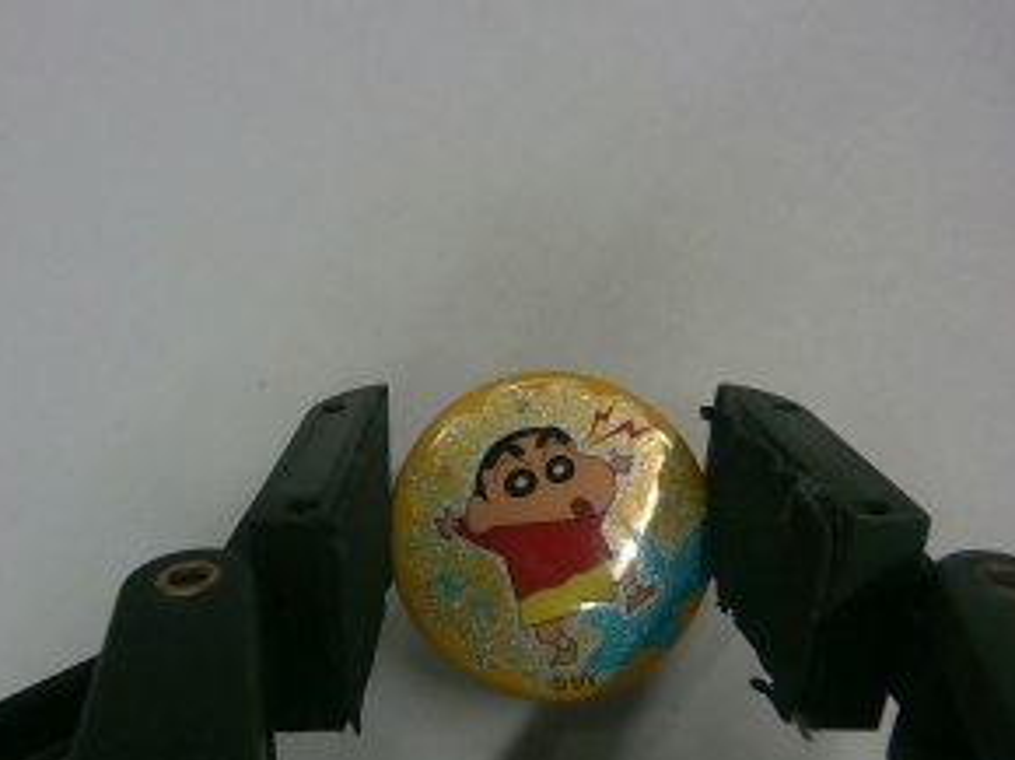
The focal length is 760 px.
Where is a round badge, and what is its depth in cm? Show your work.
Position in the image: (547, 499)
Edges: (543, 372), (556, 698)
Size in the image = √((556 - 543)² + (698 - 372)²) = 326 px
True size ≈ 3.9 cm
Distance = focal length × true size / size in the image = 760 × 3.9 / 326 = 9.1 cm
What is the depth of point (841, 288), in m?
0.141
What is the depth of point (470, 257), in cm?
14.9
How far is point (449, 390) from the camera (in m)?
0.138
